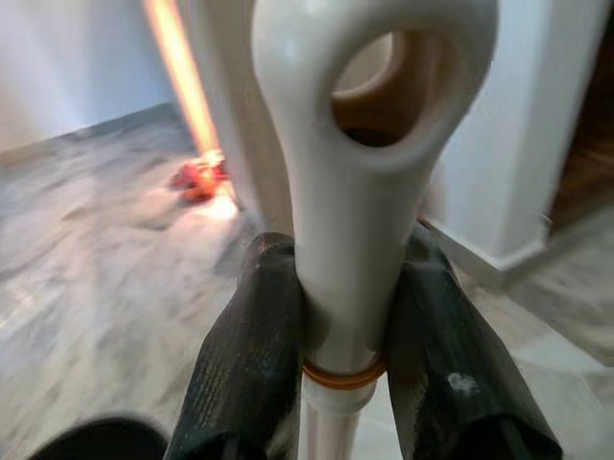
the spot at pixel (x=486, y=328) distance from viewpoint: 2.9 in
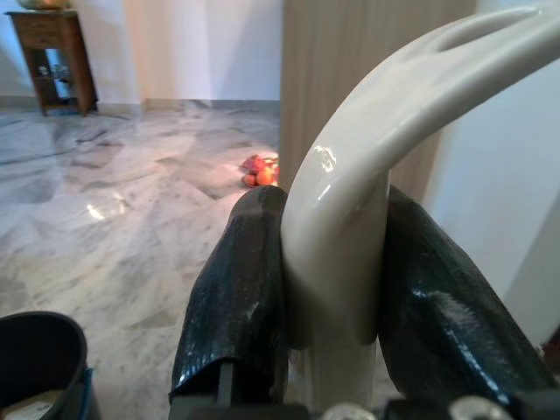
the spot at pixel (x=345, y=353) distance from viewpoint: 2.9 in
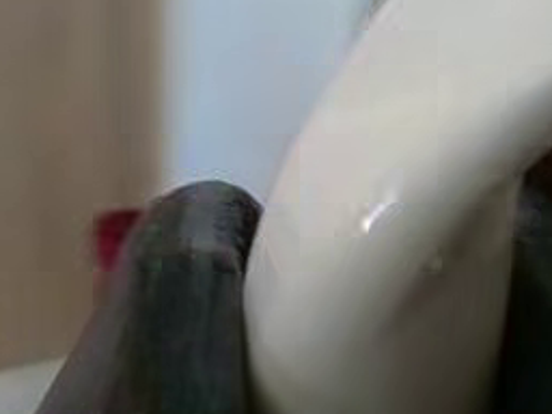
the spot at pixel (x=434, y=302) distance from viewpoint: 2.3 in
